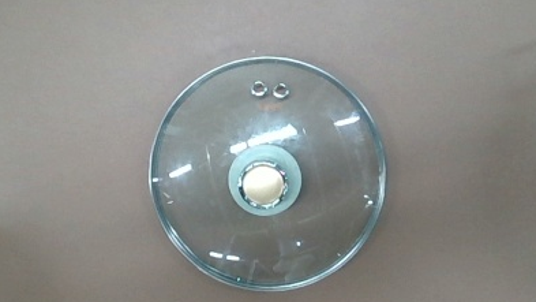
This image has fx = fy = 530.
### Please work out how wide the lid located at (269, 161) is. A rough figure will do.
About 24 cm

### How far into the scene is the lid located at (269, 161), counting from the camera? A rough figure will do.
About 51 cm

